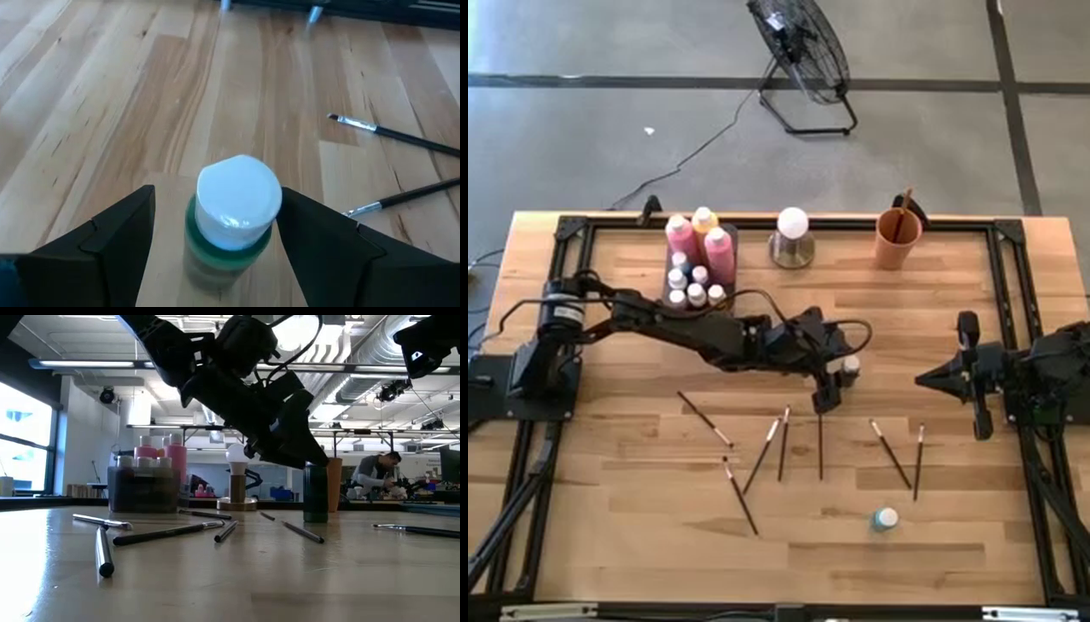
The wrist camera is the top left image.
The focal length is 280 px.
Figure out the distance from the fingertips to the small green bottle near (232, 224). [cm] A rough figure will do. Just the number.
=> 3
